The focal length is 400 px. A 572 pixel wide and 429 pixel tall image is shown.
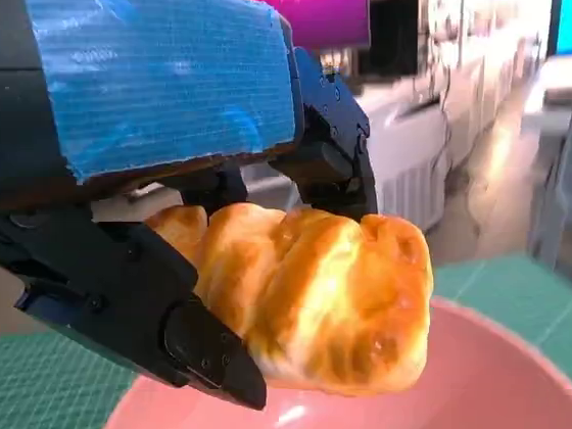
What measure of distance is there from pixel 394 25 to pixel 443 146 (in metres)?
0.545

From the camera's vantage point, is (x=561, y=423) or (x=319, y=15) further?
(x=319, y=15)

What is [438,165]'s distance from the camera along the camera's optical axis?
161.5 centimetres

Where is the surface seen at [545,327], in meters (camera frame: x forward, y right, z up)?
(0.333, 0.221, -0.096)

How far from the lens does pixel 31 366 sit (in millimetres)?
360

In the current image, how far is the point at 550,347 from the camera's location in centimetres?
31.1

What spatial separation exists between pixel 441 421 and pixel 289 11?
4.499 ft

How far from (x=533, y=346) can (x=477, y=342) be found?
0.513 ft

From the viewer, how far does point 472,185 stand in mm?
2110

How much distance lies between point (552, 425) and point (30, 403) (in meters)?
0.353

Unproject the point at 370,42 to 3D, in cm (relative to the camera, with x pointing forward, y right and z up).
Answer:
(129.6, 27.6, 56.3)

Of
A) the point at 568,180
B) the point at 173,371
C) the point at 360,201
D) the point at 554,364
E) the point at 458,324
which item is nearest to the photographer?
the point at 173,371

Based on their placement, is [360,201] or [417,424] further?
[417,424]

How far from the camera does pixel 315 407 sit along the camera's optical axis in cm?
24.9

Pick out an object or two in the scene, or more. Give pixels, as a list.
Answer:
- bread (317,305)

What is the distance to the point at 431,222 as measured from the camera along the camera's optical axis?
1.685 m

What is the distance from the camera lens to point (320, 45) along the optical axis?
4.413 ft

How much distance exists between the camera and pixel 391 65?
138.1 cm
